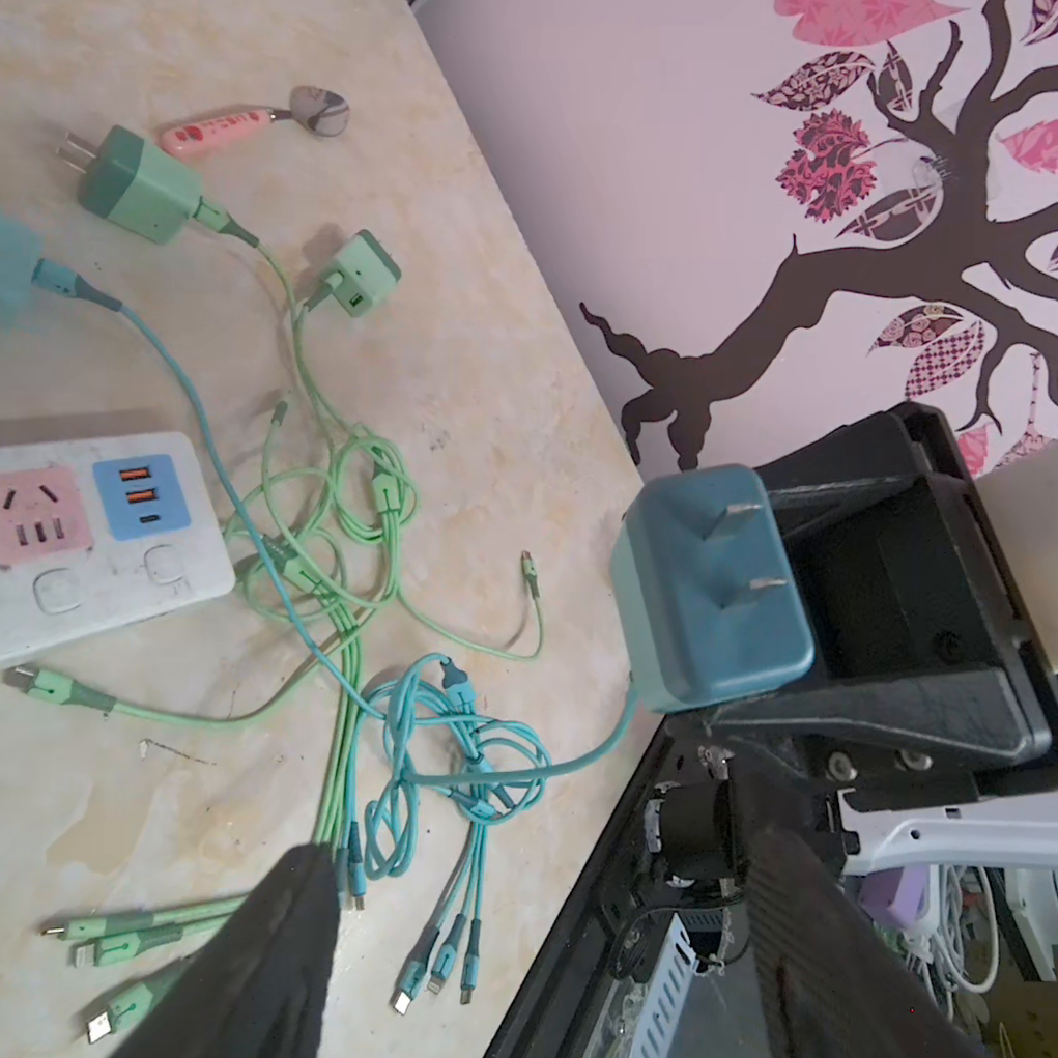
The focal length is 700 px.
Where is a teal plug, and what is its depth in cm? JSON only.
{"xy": [137, 189], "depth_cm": 35.8}
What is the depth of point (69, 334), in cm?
34.0
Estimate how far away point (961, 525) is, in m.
0.184
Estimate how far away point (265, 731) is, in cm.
35.0
